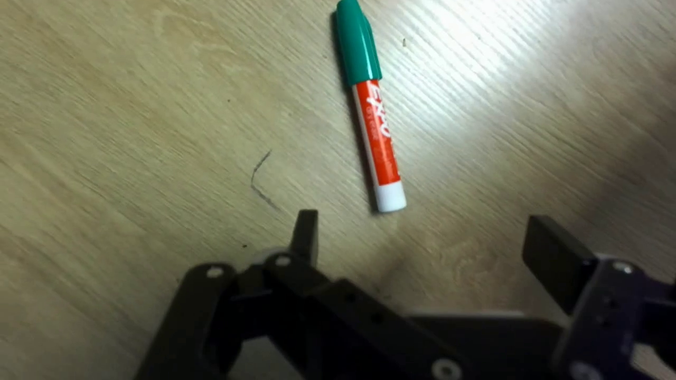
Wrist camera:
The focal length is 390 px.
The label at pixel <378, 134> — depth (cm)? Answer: It's about 23.8 centimeters away.
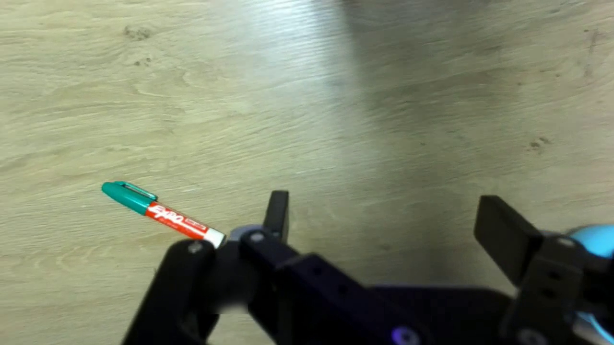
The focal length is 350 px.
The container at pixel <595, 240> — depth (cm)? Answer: It's about 32.8 centimeters away.
